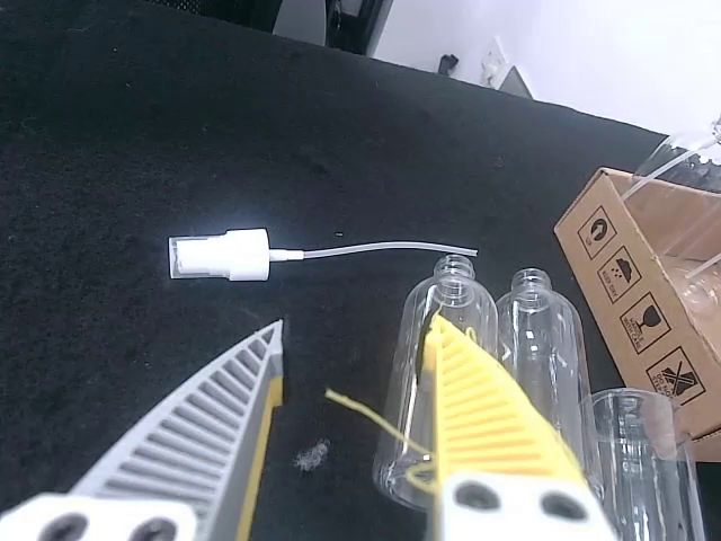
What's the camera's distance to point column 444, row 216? 304 millimetres.
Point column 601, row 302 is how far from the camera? 283 millimetres.
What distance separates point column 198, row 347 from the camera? 206 millimetres.
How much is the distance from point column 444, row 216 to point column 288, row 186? 93 millimetres.
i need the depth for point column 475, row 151 361 millimetres.
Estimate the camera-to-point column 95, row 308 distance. 204 millimetres.
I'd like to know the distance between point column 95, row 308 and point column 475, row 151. 265 millimetres.
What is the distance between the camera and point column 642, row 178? 291 millimetres.
